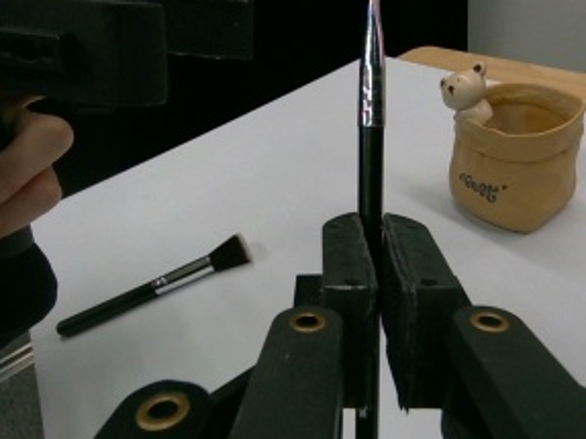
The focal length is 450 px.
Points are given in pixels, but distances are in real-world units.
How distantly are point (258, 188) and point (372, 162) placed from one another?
34.1cm

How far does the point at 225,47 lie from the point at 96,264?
0.270 m

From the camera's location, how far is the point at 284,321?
69 mm

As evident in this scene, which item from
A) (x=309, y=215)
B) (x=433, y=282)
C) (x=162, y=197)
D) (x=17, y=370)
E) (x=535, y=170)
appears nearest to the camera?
(x=433, y=282)

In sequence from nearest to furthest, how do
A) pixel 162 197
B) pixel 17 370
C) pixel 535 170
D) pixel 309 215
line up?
1. pixel 535 170
2. pixel 309 215
3. pixel 162 197
4. pixel 17 370

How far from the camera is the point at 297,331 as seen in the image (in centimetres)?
6.6

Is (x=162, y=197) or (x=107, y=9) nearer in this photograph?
(x=107, y=9)

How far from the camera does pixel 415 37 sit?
1324 mm

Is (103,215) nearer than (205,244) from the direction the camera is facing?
No

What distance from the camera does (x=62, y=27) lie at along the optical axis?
0.101 m

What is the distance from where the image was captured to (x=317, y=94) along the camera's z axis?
56.9cm

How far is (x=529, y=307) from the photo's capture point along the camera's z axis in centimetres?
24.1

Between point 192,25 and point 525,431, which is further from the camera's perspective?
point 192,25

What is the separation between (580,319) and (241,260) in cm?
22.6

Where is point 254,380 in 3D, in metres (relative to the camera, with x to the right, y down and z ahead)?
(-0.005, 0.021, 0.057)

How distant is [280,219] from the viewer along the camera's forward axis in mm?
375

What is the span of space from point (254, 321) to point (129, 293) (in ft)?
0.347

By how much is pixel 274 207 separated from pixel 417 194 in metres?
0.123

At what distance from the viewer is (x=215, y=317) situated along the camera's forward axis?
304mm

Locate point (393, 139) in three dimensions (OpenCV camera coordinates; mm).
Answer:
(99, -78, 430)

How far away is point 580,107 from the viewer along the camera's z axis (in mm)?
248

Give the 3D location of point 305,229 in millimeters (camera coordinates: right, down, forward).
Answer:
(11, 8, 354)

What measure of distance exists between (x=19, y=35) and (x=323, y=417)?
0.101 m
